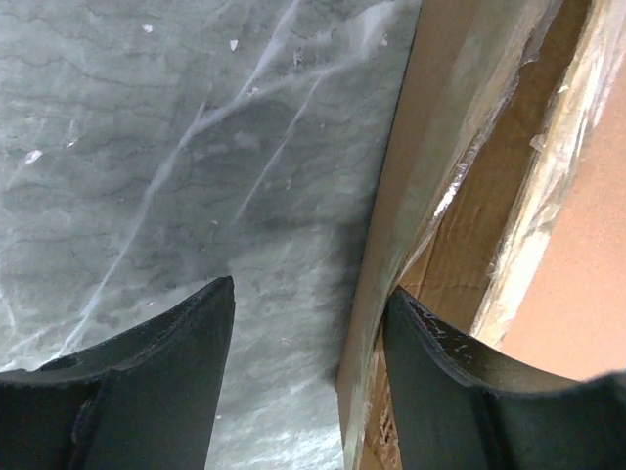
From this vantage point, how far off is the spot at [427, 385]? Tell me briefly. Maybe 3.2 inches.
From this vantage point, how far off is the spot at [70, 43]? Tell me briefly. Maybe 4.1 inches.
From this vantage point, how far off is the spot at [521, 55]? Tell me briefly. Maybe 4.2 inches.
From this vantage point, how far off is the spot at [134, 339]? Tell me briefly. Maybe 3.6 inches.
